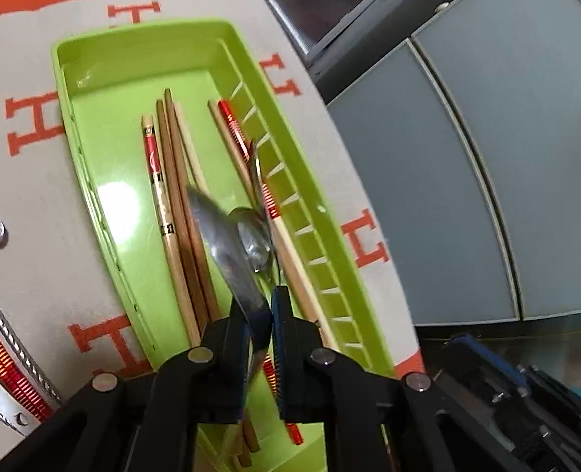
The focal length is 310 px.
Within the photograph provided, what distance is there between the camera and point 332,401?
68mm

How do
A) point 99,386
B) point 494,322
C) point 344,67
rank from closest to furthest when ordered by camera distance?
point 99,386 < point 494,322 < point 344,67

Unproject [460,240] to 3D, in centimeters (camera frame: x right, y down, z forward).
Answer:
(33.2, 1.1, 53.8)

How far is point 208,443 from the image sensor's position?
14.4cm

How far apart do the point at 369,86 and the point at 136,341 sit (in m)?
0.601

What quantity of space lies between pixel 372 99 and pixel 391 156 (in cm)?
12.4

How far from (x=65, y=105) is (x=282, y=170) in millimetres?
138

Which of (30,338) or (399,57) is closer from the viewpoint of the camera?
(30,338)

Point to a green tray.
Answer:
[76, 120]

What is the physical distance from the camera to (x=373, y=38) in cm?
53.0

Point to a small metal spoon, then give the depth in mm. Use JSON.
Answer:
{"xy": [254, 241], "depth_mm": 171}

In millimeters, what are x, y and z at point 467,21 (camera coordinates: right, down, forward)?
(307, -342, 354)

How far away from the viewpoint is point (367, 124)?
608 millimetres

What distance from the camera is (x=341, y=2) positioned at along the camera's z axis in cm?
48.5

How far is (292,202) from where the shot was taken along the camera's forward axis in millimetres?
199

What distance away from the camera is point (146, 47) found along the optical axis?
0.155m

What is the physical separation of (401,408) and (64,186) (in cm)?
18.9

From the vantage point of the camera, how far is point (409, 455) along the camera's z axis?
54 millimetres

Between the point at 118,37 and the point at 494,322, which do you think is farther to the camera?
the point at 494,322

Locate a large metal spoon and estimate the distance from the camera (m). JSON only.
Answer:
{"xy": [215, 230], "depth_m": 0.096}
